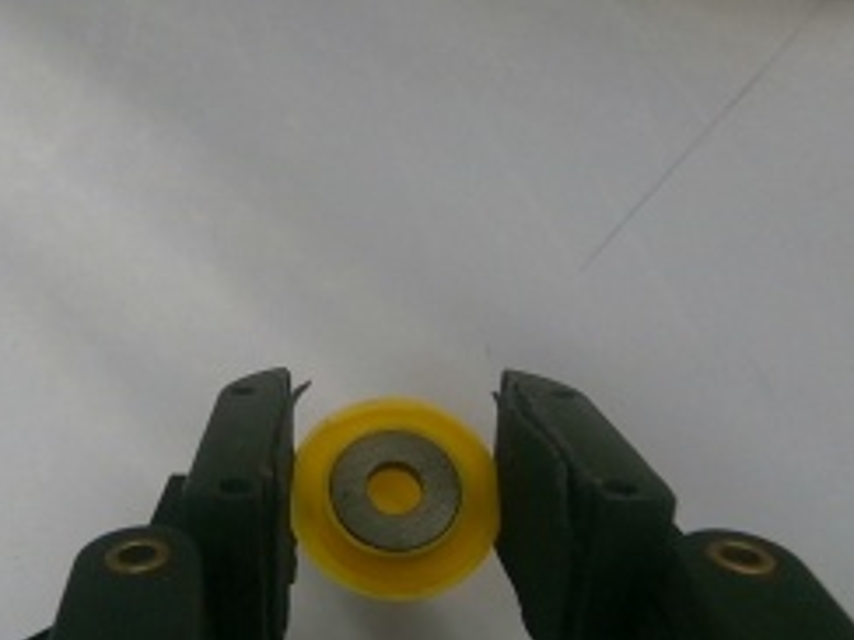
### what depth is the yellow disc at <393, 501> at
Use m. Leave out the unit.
0.091

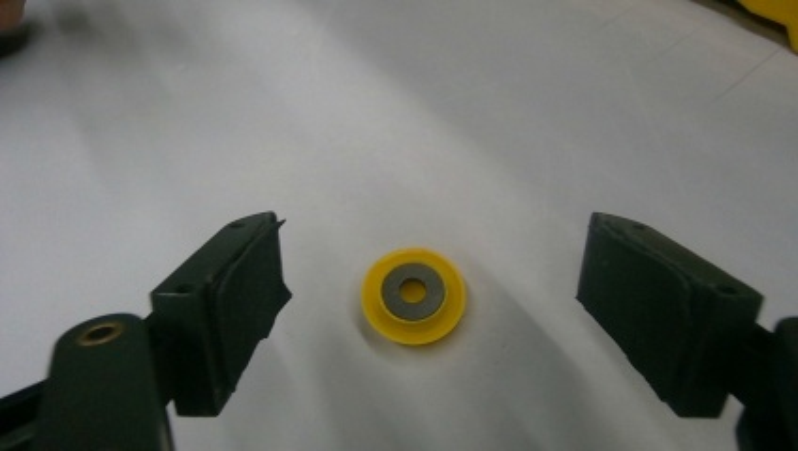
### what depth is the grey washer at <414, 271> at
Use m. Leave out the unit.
0.120

